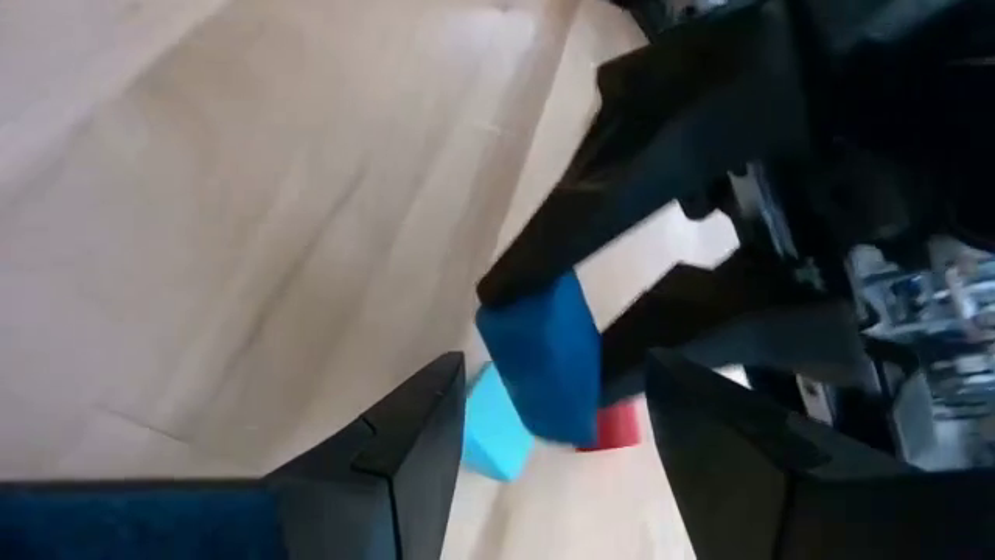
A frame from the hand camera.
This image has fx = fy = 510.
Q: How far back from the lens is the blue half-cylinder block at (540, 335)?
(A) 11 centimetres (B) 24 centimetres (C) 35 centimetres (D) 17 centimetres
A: (A)
